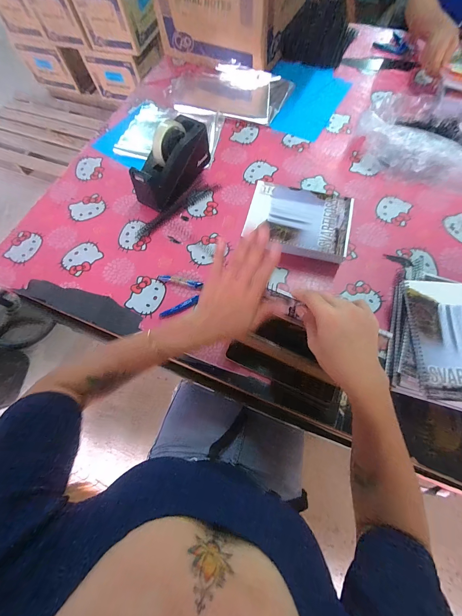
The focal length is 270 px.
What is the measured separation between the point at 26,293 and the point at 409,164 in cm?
88.9

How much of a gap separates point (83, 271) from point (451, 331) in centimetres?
69.5

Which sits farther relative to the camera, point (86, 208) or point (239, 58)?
point (239, 58)

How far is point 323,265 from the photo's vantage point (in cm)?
55.3

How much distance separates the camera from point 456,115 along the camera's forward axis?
663 millimetres

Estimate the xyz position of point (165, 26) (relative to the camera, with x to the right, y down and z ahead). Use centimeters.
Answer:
(-19.6, -84.3, 79.7)

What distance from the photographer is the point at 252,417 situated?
599 mm

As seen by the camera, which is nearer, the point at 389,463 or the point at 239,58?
the point at 389,463

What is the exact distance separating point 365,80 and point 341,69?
0.079 m

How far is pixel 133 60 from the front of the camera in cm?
180.9

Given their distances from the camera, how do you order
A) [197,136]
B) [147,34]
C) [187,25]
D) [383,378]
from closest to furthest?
[383,378]
[197,136]
[187,25]
[147,34]

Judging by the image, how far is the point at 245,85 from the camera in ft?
2.683

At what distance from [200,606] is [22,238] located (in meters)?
0.716

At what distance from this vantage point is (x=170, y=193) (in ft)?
1.992

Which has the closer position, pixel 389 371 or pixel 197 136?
pixel 389 371

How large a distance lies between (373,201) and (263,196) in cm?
26.7

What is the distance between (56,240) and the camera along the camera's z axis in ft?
1.960

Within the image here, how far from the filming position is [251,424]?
0.594 metres

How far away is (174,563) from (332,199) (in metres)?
0.598

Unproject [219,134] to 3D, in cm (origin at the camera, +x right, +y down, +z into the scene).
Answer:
(-3.2, -46.9, 71.9)

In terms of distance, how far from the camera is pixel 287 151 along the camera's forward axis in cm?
68.6

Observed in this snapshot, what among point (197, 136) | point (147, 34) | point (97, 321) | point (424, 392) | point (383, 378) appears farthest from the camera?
point (147, 34)

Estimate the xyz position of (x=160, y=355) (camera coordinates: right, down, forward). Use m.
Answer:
(-0.101, 0.069, 0.381)
